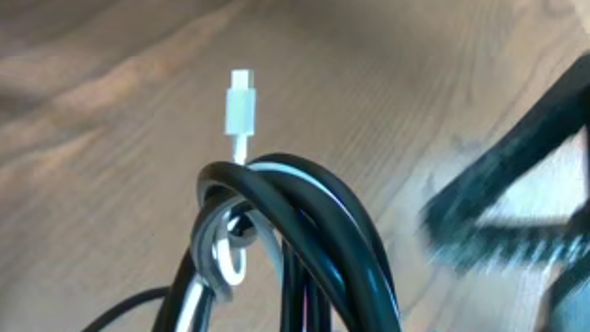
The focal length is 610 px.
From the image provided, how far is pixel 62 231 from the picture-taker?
0.293 meters

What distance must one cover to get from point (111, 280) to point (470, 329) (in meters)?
0.289

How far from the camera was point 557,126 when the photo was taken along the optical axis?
15.6cm

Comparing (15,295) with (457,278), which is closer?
(15,295)

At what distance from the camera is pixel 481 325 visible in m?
0.482

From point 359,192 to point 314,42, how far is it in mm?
110

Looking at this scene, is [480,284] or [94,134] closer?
[94,134]

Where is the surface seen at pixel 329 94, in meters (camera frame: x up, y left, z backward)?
(0.050, -0.026, -0.427)

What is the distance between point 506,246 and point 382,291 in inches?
3.37

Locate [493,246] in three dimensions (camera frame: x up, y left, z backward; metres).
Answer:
(-0.022, -0.054, -0.161)

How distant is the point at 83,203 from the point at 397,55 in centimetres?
28.2

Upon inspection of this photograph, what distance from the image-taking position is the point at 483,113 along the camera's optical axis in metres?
0.559

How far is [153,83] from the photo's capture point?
1.114 feet

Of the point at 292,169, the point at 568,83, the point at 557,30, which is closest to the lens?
the point at 292,169

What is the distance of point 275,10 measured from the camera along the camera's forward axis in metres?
0.412

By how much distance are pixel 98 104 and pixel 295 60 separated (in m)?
0.141

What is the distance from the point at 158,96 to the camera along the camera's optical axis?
340 millimetres

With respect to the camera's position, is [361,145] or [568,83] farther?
[361,145]

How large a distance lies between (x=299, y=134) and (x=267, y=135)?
0.027 metres

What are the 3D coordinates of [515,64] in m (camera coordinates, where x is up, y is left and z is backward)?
(0.110, -0.238, -0.629)

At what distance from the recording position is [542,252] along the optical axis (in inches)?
6.46

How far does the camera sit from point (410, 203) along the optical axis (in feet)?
1.502

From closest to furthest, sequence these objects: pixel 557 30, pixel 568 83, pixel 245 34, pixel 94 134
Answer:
pixel 568 83, pixel 94 134, pixel 245 34, pixel 557 30
